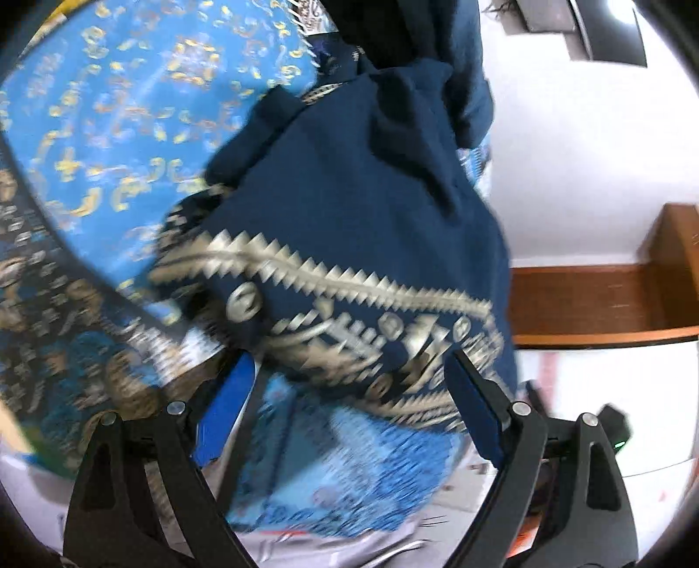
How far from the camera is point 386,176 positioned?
0.160 m

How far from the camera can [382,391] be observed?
126 mm

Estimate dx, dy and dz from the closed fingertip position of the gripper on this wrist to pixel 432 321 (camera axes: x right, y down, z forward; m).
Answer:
(0.044, -0.014, 0.007)

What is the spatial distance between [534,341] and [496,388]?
60.61 inches

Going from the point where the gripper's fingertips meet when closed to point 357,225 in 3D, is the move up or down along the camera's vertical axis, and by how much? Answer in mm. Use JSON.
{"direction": "up", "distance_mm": 63}

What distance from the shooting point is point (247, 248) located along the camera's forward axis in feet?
0.301

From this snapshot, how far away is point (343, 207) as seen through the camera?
0.420 ft

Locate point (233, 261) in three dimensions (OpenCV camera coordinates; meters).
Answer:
(-0.041, -0.008, 0.089)

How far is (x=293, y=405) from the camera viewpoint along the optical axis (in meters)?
0.117

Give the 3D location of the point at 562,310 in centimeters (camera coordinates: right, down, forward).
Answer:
(159.5, 20.7, 155.3)

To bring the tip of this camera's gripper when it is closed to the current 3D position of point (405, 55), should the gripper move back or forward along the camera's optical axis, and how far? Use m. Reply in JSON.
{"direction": "forward", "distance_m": 0.050}

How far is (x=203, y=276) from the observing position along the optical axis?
0.085 meters

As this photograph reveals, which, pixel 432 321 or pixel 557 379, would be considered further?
pixel 557 379

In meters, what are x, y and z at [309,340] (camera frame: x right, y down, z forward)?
(-0.016, 0.023, 0.103)

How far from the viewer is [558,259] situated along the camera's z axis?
181.9 cm

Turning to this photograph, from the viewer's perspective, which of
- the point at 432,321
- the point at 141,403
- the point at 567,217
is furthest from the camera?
the point at 567,217

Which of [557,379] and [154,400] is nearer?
[154,400]

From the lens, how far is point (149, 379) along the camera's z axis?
8.8 cm

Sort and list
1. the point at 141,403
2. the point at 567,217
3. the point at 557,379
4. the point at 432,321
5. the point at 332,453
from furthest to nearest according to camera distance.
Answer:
the point at 567,217, the point at 557,379, the point at 432,321, the point at 332,453, the point at 141,403

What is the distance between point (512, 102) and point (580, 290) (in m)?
1.512

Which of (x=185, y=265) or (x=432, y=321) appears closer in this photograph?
(x=185, y=265)

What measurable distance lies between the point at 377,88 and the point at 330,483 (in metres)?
0.246

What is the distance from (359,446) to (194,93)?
0.205 metres

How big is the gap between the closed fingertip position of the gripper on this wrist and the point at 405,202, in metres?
0.097

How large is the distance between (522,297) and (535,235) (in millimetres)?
513

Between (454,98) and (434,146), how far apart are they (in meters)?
0.100

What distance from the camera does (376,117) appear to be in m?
0.157
